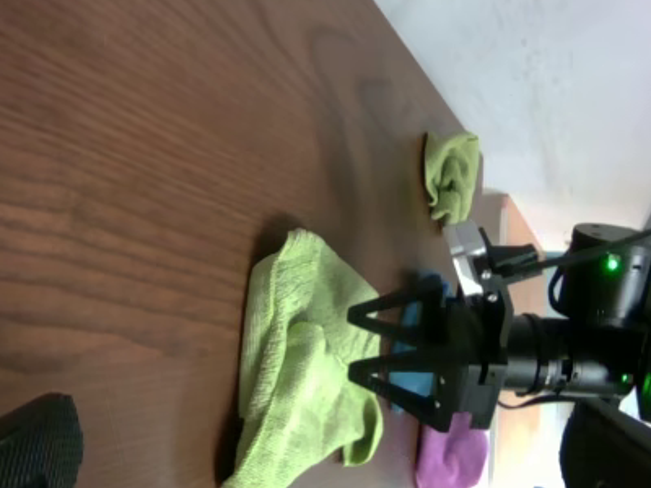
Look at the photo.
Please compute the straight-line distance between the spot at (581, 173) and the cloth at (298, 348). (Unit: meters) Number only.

1.056

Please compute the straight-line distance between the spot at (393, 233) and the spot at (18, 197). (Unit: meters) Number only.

0.469

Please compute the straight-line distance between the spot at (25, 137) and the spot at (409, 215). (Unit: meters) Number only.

0.524

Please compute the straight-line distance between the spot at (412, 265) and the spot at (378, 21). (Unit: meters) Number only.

0.308

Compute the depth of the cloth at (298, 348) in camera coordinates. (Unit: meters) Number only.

0.365

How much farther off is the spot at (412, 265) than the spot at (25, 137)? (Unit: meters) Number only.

0.491

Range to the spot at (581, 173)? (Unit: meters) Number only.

1.202

